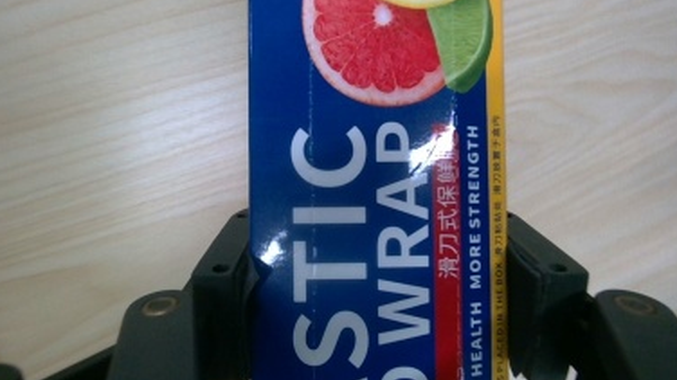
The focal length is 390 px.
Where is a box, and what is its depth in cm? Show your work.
Location: (377, 186)
Opposite edges: (250, 209), (504, 207)
Apparent size = √((504 − 250)² + (209 − 207)²) = 254 px
True size ≈ 5.1 cm
Distance from the camera = focal length × true size ÷ apparent size = 390 × 5.1 ÷ 254 = 7.8 cm
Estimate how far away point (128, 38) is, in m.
0.166
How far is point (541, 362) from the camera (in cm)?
7.3
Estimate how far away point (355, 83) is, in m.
0.080
